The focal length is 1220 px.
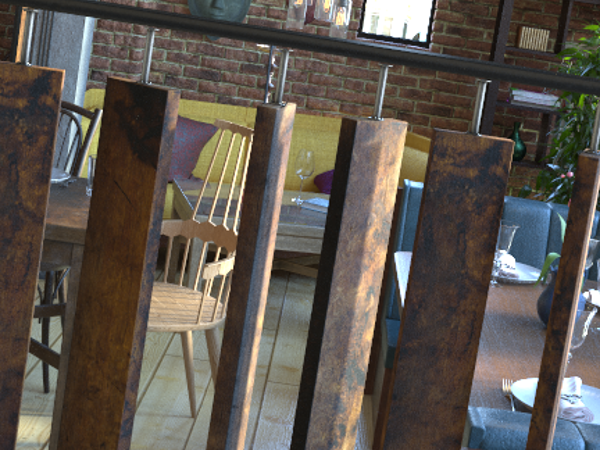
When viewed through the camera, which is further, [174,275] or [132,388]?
[174,275]

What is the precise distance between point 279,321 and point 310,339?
14.8 feet

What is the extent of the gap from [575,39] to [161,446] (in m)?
3.84

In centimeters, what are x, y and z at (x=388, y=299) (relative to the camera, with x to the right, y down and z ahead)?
(31, 26, 431)

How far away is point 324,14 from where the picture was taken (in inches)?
201

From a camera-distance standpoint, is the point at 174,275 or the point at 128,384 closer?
the point at 128,384

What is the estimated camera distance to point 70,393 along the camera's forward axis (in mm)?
946

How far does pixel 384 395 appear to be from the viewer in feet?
13.2

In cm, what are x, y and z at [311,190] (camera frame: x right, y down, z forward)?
(6, -18, 657)

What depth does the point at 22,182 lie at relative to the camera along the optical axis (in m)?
0.90

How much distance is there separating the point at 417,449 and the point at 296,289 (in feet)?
16.6

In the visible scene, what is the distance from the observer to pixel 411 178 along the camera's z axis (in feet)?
20.6

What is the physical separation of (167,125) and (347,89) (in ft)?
19.6

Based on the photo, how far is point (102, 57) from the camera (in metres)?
6.46

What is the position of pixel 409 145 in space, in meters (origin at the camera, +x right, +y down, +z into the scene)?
(0.59, -0.43, 6.62)

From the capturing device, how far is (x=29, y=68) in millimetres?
889

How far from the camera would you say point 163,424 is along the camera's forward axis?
4.02 meters

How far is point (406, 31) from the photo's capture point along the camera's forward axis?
6.84 m

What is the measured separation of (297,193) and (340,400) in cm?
475

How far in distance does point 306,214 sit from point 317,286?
14.1ft

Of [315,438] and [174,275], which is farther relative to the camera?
[174,275]
